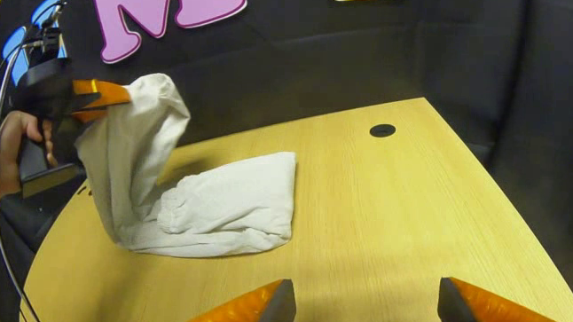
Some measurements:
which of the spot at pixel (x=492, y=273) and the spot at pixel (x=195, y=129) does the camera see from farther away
spot at pixel (x=195, y=129)

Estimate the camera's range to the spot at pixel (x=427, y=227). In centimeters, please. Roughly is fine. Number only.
33

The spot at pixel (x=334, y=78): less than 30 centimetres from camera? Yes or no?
No.

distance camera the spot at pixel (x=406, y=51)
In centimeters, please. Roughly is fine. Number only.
55

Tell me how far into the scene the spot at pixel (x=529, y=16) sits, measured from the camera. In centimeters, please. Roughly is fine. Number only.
37

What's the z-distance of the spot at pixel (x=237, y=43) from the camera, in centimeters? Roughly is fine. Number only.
55

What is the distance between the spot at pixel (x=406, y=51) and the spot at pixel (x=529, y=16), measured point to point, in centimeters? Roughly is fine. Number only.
32

